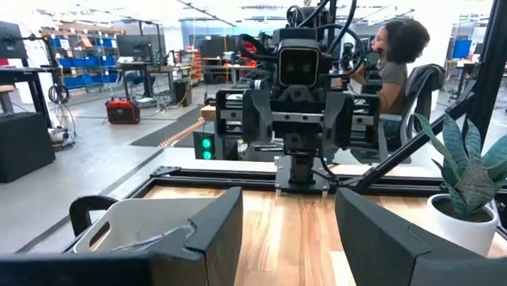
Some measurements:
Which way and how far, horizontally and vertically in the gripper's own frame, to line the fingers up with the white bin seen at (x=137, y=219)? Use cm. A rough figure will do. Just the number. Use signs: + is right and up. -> -23, -19
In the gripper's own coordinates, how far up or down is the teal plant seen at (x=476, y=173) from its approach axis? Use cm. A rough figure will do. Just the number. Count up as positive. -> -10
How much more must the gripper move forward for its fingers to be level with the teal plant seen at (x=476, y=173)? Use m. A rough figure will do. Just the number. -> 0.26
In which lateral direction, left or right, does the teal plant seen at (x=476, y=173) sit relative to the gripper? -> right
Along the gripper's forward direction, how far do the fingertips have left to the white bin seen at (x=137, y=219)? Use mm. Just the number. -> 279
